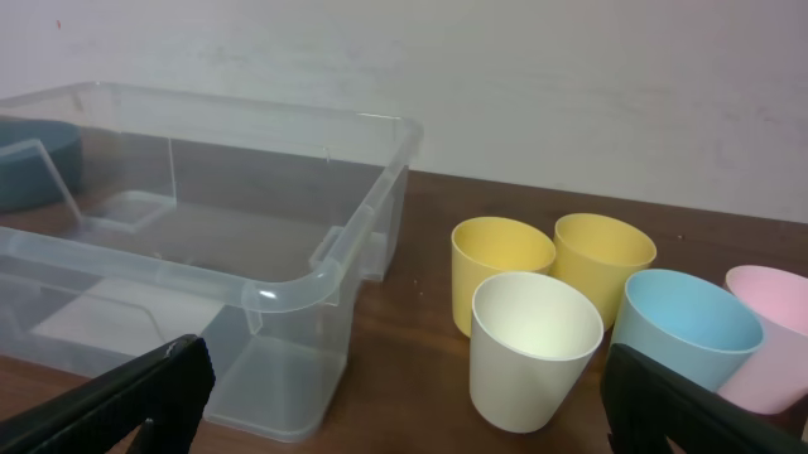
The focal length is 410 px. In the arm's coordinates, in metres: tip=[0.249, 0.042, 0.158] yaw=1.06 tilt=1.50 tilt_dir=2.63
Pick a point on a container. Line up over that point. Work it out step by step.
Container: at (211, 232)
Spot straight below the gripper: below the picture
Gap right in the picture ≈ -0.200 m
Gap up in the picture ≈ 0.308 m
Picture right, in the arm's axes = (cos(yaw), sin(yaw)) = (cos(1.06), sin(1.06)) = (0.489, 0.872)
Picture up, in the arm's axes = (-sin(yaw), cos(yaw)) = (-0.872, 0.489)
Move = gap right × picture right + gap up × picture up = -0.200 × (0.489, 0.872) + 0.308 × (-0.872, 0.489) = (-0.366, -0.024) m
Target = tip + move = (0.249, 0.042) + (-0.366, -0.024) = (-0.117, 0.018) m
Distance to move = √((-0.366)² + (-0.024)²) = 0.367 m
Lined up before moving (within 0.02 m)? 0.367 ≥ 0.02, so no
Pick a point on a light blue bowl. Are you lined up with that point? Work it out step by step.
Light blue bowl: at (686, 323)
Spot straight below the gripper: below the picture
Gap right in the picture ≈ 0.196 m
Gap up in the picture ≈ 0.145 m
Picture right, in the arm's axes = (cos(yaw), sin(yaw)) = (cos(1.06), sin(1.06)) = (0.489, 0.872)
Picture up, in the arm's axes = (-sin(yaw), cos(yaw)) = (-0.872, 0.489)
Move = gap right × picture right + gap up × picture up = 0.196 × (0.489, 0.872) + 0.145 × (-0.872, 0.489) = (-0.031, 0.242) m
Target = tip + move = (0.249, 0.042) + (-0.031, 0.242) = (0.218, 0.284) m
Distance to move = √((-0.031)² + 0.242²) = 0.244 m
Lined up (within 0.02 m)? 0.244 ≥ 0.02, so no
